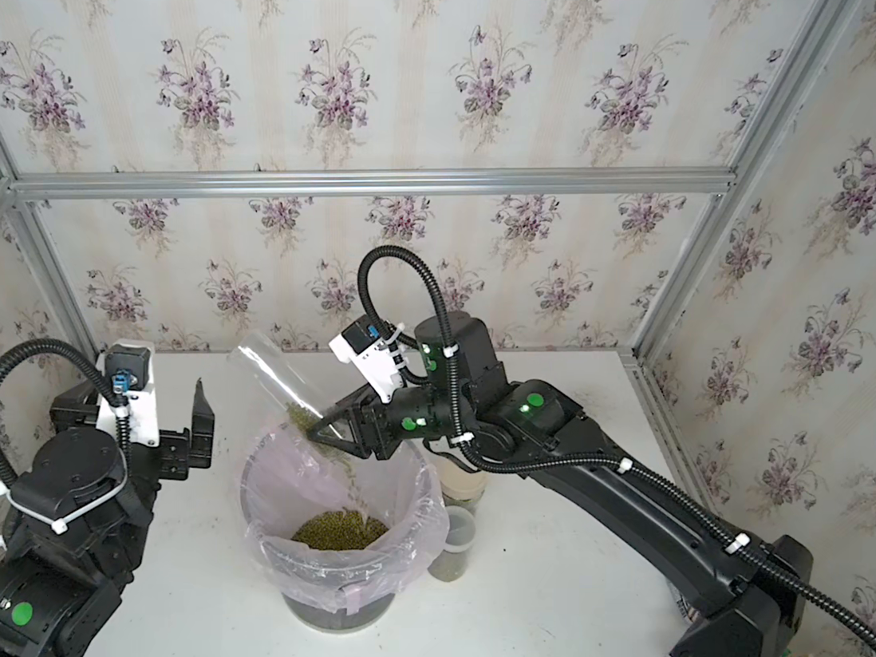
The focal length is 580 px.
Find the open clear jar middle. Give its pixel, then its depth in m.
(461, 522), 0.878 m
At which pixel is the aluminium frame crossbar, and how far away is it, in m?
(577, 179), 0.971 m
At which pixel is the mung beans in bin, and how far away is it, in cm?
(344, 529), 93.0 cm
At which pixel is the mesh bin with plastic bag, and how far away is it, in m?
(291, 477), 0.828 m
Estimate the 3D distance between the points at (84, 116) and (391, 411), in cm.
70.1
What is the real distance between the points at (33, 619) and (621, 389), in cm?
111.5
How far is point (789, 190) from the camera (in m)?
0.884
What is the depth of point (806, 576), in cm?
44.9
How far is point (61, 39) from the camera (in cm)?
82.3
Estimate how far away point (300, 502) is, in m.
0.840
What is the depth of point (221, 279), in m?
1.144
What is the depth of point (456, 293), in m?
1.187
